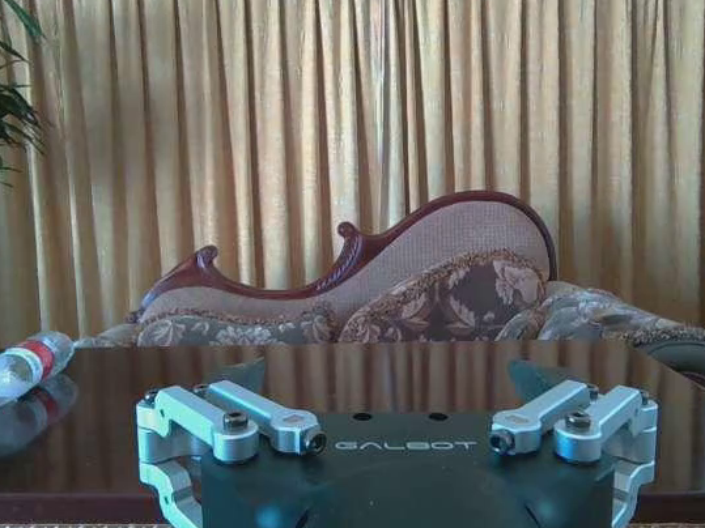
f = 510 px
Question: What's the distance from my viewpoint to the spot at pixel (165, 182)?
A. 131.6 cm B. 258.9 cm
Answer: B

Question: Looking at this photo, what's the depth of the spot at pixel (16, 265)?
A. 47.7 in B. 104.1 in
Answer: B

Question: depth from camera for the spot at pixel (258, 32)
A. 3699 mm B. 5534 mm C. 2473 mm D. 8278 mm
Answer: C

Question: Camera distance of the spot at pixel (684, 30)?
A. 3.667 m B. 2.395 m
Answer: B

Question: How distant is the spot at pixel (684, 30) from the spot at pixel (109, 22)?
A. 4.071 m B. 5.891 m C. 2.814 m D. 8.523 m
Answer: C

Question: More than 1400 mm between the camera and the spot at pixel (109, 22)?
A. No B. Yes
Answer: B

